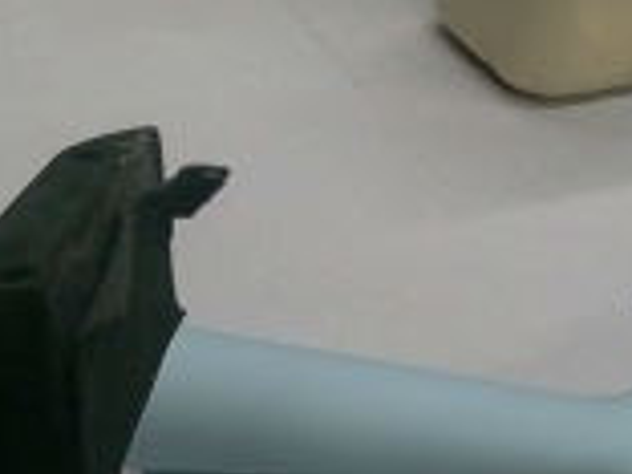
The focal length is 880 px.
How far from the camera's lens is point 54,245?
8.3 centimetres

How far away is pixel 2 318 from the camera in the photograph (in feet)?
0.250

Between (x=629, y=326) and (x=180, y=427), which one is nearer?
(x=180, y=427)

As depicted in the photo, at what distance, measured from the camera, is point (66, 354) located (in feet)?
0.262

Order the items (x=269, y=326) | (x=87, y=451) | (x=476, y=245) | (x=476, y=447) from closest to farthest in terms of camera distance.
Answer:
(x=87, y=451)
(x=476, y=447)
(x=269, y=326)
(x=476, y=245)

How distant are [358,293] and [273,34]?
0.144 metres

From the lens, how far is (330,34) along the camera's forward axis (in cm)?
34.9

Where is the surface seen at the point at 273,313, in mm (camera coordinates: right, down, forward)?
(-11, 20, 230)

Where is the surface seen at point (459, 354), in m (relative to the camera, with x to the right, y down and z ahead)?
(0.037, 0.030, 0.225)

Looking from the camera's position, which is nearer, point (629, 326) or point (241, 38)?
point (629, 326)

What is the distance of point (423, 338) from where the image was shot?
229mm

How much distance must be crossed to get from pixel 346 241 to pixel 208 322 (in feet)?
0.167

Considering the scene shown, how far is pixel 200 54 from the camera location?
32.7cm

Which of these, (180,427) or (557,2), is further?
(557,2)

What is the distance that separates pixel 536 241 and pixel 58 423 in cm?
20.6

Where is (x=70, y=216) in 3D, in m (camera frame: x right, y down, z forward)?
(-0.024, -0.002, 0.088)

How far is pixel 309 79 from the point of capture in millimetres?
322

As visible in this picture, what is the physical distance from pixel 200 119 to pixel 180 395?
0.460 feet

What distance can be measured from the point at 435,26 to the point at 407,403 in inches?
9.00

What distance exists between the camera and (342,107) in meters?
0.309

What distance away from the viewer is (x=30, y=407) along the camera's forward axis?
7.9 centimetres

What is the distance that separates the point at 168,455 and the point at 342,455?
0.115ft

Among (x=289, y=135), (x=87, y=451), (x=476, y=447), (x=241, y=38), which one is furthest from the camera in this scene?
(x=241, y=38)
